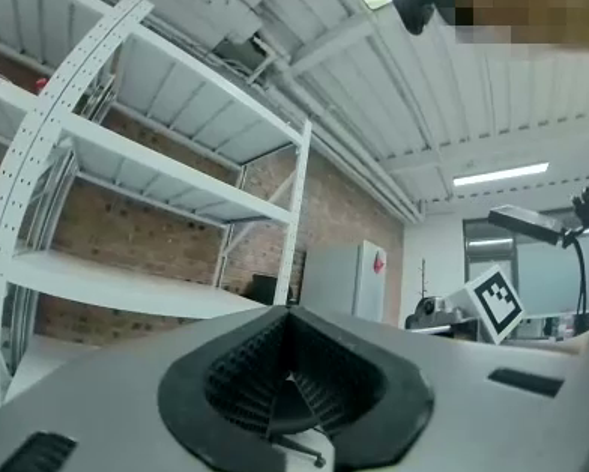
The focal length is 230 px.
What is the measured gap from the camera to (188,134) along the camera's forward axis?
3.898 ft

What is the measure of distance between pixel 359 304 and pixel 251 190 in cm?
117.4

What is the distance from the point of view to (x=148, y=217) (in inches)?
44.57

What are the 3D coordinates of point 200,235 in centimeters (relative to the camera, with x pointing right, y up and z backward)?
(-59.6, -0.6, -137.8)

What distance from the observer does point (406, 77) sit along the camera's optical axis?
5.126 feet

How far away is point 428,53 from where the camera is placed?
1.277 metres

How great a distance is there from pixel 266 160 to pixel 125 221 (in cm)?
117.2

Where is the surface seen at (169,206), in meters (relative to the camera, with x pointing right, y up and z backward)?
(-0.701, 0.149, -1.152)

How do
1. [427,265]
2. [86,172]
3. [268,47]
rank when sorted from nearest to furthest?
[86,172], [268,47], [427,265]

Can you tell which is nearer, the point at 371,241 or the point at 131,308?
the point at 131,308

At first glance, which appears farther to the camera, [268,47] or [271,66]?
[271,66]

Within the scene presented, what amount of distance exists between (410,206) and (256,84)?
3016mm

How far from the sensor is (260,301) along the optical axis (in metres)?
1.526

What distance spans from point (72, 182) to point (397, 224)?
4.501 metres

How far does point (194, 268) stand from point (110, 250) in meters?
0.506

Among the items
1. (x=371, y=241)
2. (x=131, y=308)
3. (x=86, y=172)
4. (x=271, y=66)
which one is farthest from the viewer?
(x=371, y=241)

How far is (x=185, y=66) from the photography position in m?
0.637

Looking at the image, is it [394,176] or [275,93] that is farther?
[394,176]

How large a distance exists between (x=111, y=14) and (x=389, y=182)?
2.990 meters

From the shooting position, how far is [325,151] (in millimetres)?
2279

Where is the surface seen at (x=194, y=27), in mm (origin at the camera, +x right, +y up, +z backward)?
(-651, 1345, -1020)

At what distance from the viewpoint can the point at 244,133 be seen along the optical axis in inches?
43.75

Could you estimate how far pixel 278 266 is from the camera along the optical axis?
1.876 m
